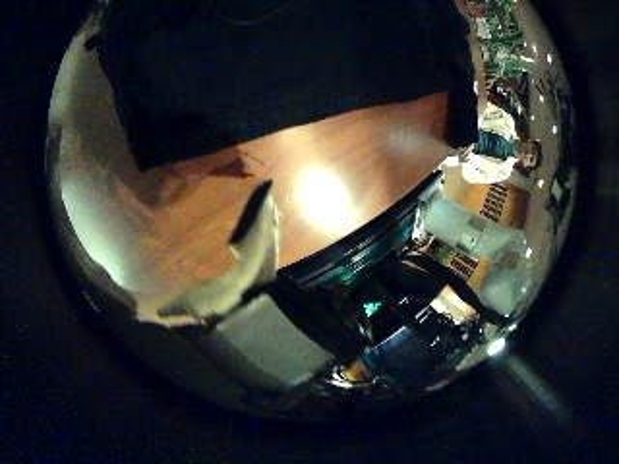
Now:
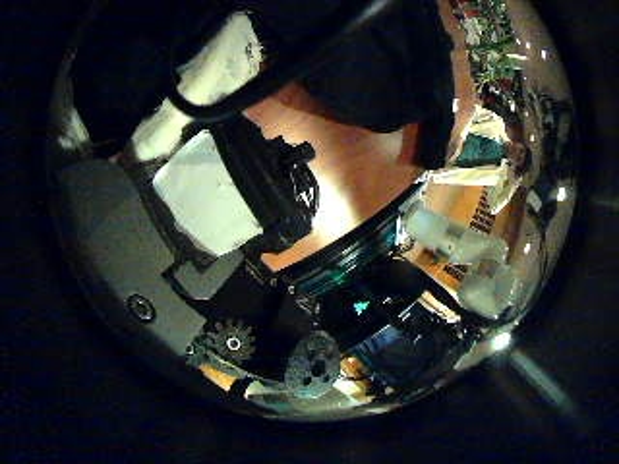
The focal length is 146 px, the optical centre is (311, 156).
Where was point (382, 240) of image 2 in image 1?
[398, 234]
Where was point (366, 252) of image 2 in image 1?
[380, 247]
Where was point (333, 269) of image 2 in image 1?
[343, 267]
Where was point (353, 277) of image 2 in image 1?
[364, 276]
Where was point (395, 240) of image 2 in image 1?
[412, 234]
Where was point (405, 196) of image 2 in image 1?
[424, 185]
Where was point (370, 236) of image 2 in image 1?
[387, 229]
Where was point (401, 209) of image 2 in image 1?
[421, 199]
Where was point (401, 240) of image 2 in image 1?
[417, 234]
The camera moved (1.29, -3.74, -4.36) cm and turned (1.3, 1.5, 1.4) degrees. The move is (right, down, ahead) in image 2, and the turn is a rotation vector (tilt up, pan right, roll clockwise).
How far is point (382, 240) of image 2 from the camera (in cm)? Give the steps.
In image 1: (398, 234)
Lens distortion: too large to triangulate
Estimated depth: about 32.5 cm
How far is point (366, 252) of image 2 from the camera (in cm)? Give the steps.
In image 1: (380, 247)
Lens distortion: too large to triangulate
Estimated depth: about 30.8 cm
